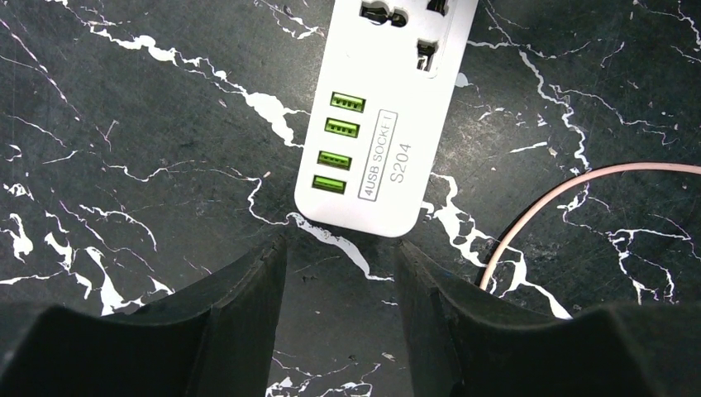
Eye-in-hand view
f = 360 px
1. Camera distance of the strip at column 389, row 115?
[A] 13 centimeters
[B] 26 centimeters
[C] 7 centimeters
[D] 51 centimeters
[A] 13 centimeters
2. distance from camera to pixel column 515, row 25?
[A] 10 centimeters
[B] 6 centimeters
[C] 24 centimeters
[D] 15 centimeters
[D] 15 centimeters
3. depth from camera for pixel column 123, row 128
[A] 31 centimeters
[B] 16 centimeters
[B] 16 centimeters
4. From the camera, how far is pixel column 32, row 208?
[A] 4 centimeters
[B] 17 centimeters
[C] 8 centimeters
[B] 17 centimeters
